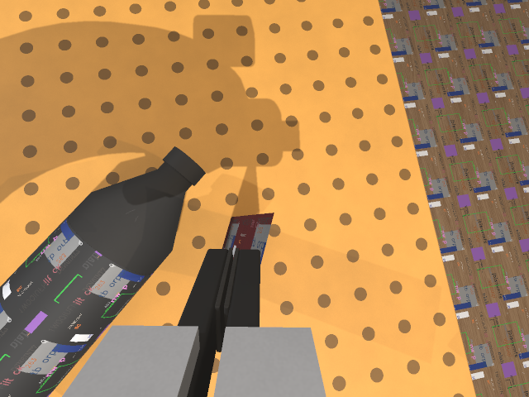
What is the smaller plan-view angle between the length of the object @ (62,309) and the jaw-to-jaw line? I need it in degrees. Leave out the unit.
52

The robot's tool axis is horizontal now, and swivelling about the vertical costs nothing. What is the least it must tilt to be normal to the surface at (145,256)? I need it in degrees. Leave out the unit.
35

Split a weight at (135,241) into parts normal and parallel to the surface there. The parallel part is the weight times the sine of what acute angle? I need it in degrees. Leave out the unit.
33

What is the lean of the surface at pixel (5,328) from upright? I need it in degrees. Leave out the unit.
86

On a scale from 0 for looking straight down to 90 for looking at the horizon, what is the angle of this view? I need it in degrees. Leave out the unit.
10

